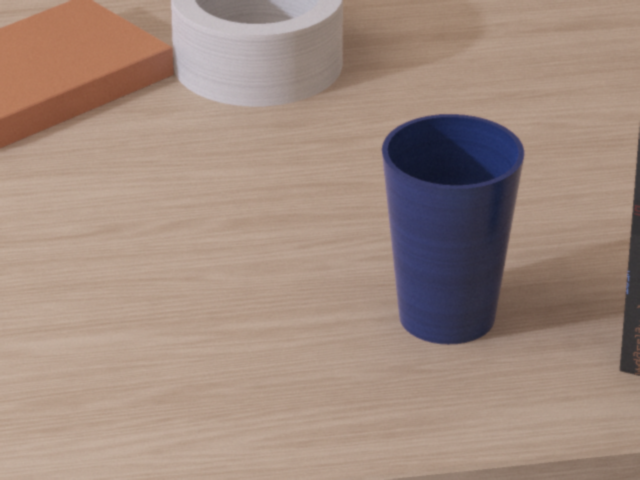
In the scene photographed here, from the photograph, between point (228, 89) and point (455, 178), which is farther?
point (228, 89)

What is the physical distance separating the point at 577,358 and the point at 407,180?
0.135 m

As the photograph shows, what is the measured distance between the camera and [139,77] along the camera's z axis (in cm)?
156.6

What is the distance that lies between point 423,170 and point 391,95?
21.5 cm

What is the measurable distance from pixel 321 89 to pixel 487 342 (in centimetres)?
26.9

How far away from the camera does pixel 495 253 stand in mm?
1328

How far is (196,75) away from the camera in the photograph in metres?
1.560

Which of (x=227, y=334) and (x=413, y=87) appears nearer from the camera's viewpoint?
(x=227, y=334)

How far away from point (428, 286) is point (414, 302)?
1.6cm

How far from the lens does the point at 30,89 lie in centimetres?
153.0

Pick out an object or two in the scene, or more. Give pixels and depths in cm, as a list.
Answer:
- cup (450, 221): 130.3 cm

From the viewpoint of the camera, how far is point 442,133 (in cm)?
135.1

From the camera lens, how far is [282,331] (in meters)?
1.365

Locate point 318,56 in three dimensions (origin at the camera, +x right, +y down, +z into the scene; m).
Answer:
(-0.001, -0.108, 1.554)

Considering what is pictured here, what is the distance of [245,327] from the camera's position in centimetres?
136.8

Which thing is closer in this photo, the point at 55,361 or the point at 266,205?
the point at 55,361

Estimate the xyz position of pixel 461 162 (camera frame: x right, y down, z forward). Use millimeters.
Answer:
(73, -40, 1358)

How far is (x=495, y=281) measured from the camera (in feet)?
4.408
